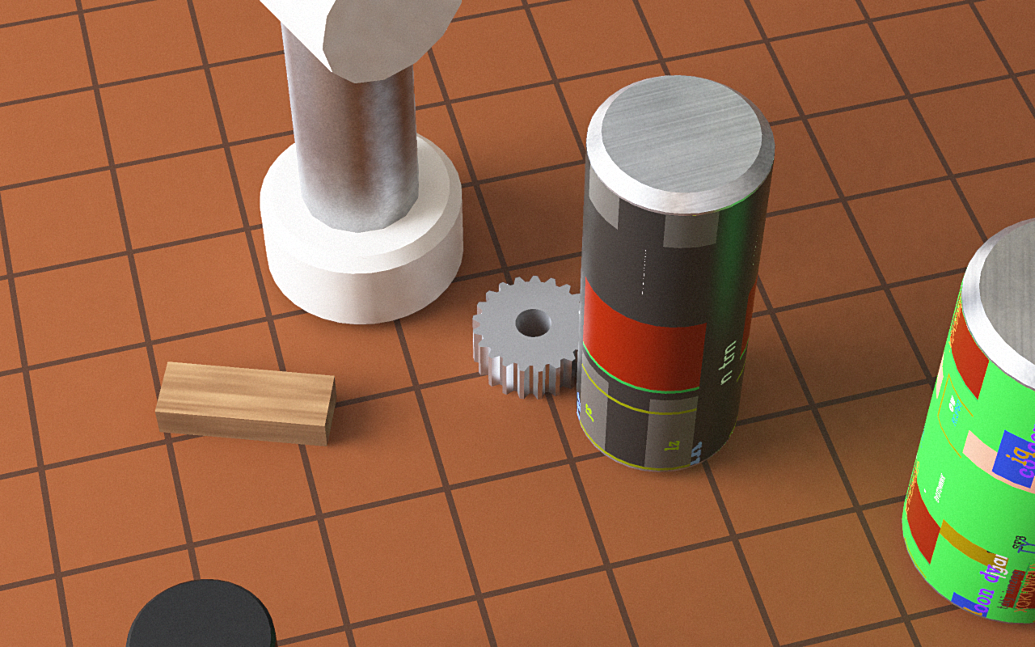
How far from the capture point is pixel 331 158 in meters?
0.68

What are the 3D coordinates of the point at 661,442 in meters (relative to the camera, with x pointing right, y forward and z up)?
(0.045, 0.671, -0.037)

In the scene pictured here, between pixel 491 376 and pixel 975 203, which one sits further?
pixel 975 203

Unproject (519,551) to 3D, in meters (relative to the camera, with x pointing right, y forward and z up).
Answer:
(0.001, 0.670, -0.072)

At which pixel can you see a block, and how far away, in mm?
(247, 403), 691 mm

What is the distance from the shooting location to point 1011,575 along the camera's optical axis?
2.064 feet

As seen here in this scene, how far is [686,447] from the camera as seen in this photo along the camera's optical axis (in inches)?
26.56

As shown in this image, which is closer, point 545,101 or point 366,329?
point 366,329

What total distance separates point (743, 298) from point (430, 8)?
126mm

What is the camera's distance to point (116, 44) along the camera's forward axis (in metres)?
0.81

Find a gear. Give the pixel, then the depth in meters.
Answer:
(528, 337), 0.703 meters

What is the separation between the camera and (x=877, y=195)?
2.500 ft

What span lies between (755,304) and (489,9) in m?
0.17

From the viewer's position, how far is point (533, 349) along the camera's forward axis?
70.0 centimetres

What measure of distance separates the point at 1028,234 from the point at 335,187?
224 mm

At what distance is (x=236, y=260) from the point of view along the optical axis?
2.438 feet

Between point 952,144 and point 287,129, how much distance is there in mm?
243

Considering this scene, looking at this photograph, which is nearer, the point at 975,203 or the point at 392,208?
the point at 392,208

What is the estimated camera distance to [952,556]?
0.64 metres
